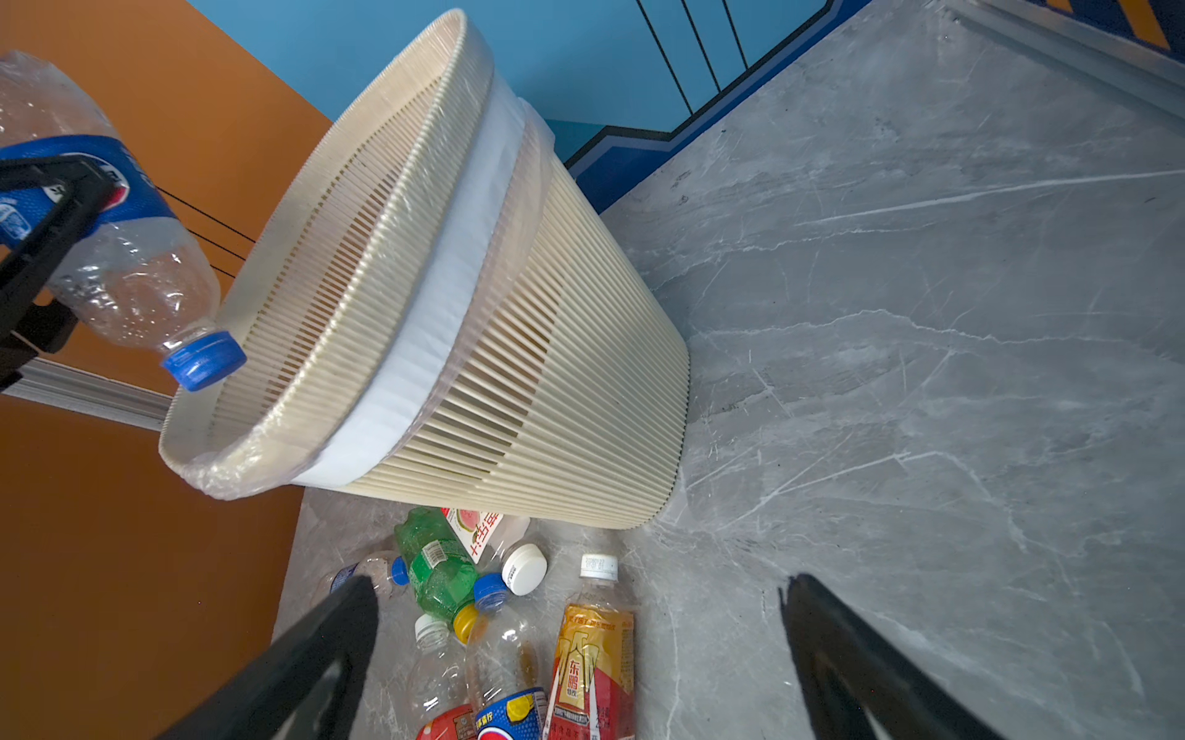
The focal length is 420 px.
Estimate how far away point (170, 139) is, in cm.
44.4
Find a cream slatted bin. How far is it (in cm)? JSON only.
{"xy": [442, 314], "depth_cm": 16.7}
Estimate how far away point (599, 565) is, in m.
0.33
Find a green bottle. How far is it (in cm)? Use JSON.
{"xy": [442, 574], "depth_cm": 41.3}
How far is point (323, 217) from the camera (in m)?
0.35
